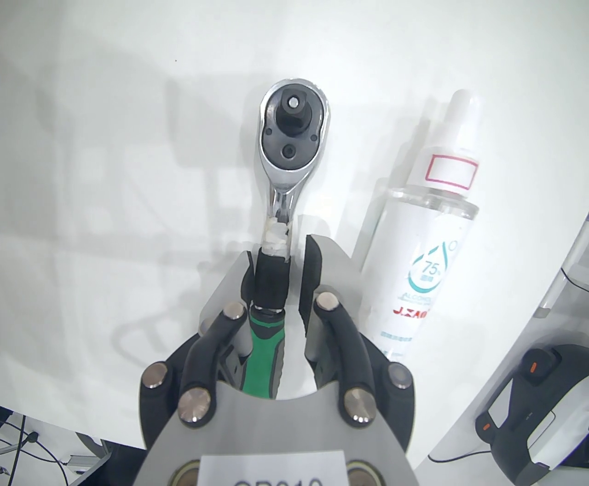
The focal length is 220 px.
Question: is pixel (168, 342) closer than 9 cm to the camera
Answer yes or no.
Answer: no

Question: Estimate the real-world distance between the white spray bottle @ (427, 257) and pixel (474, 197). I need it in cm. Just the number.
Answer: 6.4

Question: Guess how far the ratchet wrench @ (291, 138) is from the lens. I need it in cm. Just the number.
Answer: 9.9

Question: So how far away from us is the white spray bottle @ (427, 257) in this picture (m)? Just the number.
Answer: 0.096

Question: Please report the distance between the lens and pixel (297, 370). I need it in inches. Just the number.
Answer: 6.4

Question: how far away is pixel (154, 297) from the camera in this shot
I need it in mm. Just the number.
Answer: 140

